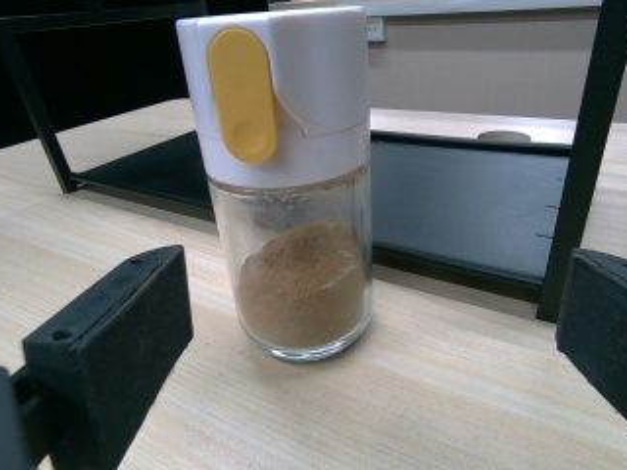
Of the point at column 402, row 333 and the point at column 535, row 24, the shallower in depth is the point at column 402, row 333.
The camera sees the point at column 300, row 265 at a depth of 6.9 inches.
The point at column 300, row 265 and the point at column 390, row 447 are 3.1 inches apart.
The camera is separated from the point at column 494, row 322 by 8.5 inches.
Seen from the camera, the point at column 336, row 443 lies at a depth of 6.6 inches.
Looking through the camera, the point at column 351, row 153 is about 6.4 inches away.
